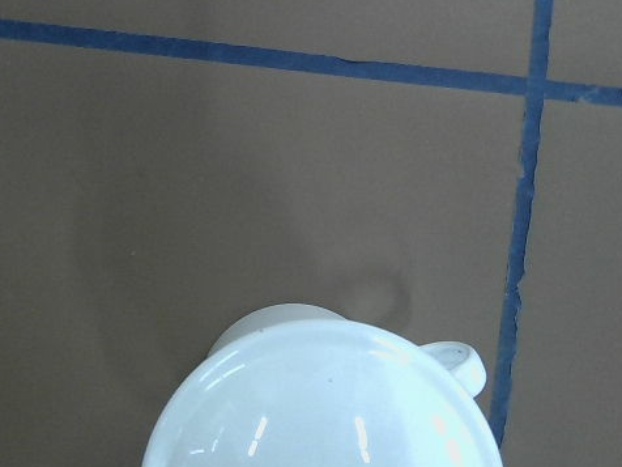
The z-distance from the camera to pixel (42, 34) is 30.1 cm.
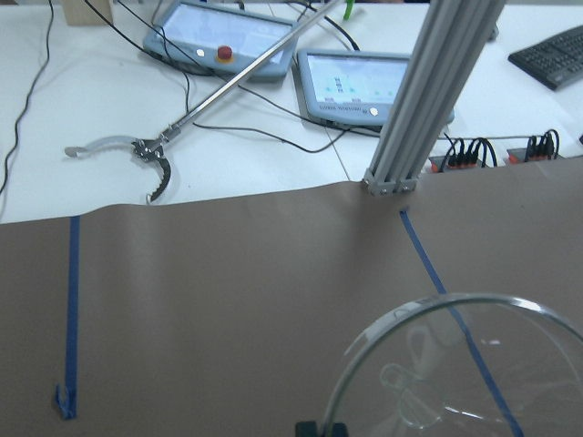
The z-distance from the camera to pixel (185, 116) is 72.4 cm.
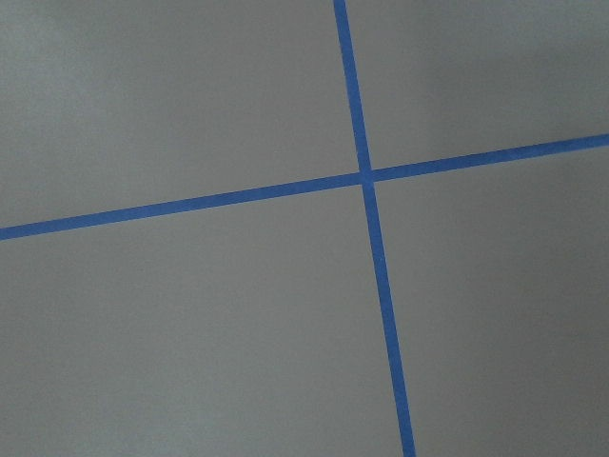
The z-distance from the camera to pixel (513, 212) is 35.7 cm.
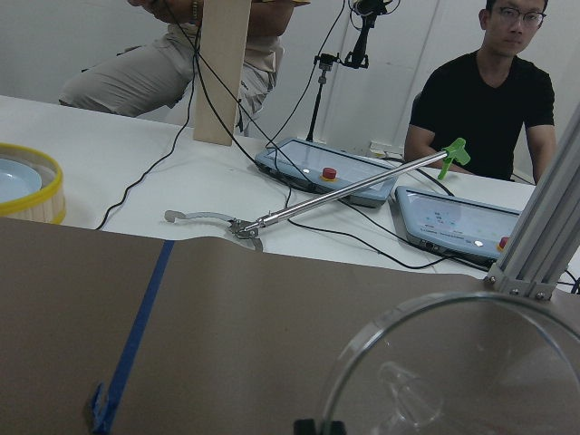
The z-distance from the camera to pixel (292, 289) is 41.3 cm.
